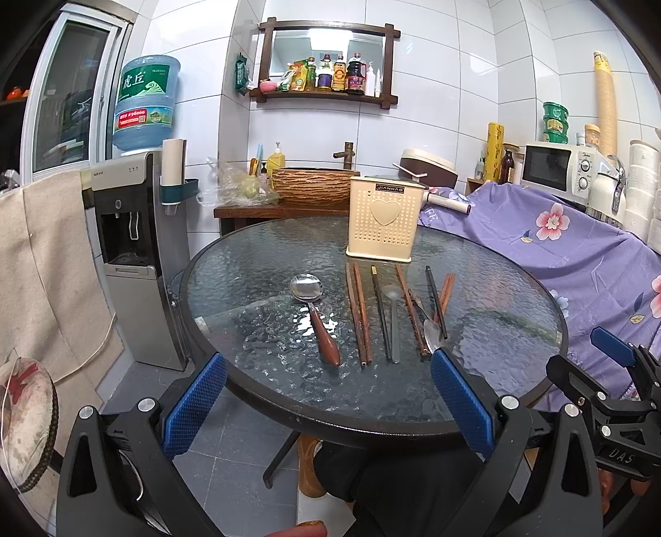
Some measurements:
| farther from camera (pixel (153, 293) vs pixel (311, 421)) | Pixel (153, 293) |
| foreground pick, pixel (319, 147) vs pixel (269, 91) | Pixel (269, 91) |
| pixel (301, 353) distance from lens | 9.9 inches |
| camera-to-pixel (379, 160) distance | 49.4 inches |
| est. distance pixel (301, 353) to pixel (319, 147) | 48.8 inches |
